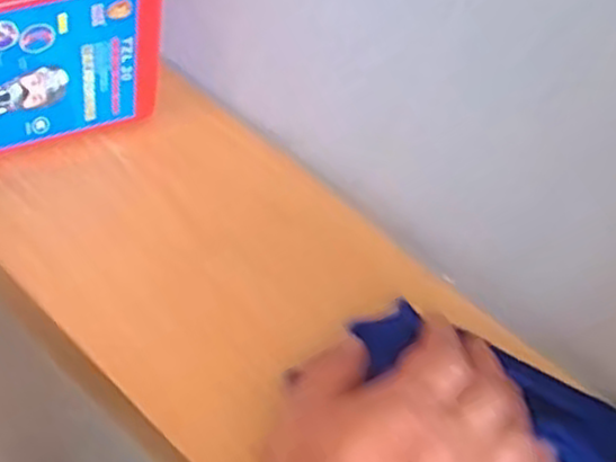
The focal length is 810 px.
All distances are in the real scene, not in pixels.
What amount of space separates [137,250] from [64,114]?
104 mm

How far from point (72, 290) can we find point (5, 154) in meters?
0.104

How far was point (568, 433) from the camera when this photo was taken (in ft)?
1.634

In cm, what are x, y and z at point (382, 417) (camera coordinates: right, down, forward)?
(3.2, 8.9, 41.6)

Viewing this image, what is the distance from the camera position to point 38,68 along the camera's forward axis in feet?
1.556

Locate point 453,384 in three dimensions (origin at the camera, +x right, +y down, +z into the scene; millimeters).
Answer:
(69, 77, 449)

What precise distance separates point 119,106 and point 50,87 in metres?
0.060

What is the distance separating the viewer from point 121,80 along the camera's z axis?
518mm

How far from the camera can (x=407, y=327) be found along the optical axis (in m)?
0.487

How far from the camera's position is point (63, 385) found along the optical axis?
1091 mm

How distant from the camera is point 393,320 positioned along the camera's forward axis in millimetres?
493

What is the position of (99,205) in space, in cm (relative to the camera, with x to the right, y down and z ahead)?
(-14.0, -1.6, 53.1)

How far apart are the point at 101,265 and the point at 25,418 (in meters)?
0.661

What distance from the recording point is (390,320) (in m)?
0.494

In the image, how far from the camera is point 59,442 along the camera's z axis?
3.480 feet

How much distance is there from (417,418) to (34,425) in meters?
0.794

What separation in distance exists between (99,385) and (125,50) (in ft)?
2.267

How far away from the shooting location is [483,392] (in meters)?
0.458
